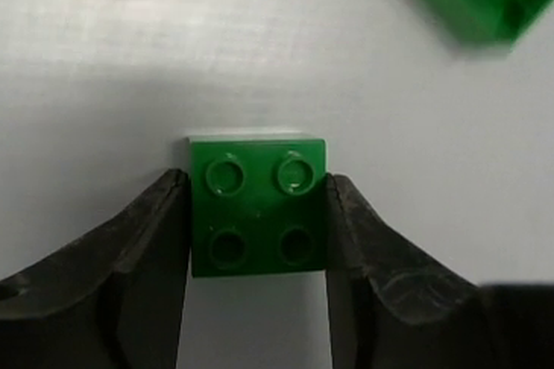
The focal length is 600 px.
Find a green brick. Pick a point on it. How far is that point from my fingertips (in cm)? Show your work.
Where the fingertips would meet: pixel (258, 186), depth ≈ 14.9 cm
Green brick: pixel (258, 189), depth ≈ 13.8 cm
Ahead = object depth - fingertip depth = 13.8 - 14.9 = -1.1 cm
Right of the fingertips ≈ 0.0 cm
Down from the fingertips ≈ -0.1 cm
Straight-line distance = √(ahead² + right² + down²) = √((-1.1)² + 0.0² + (-0.1)²) = 1.1 cm
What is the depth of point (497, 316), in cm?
3.9
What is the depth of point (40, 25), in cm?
14.2
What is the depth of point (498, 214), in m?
0.172
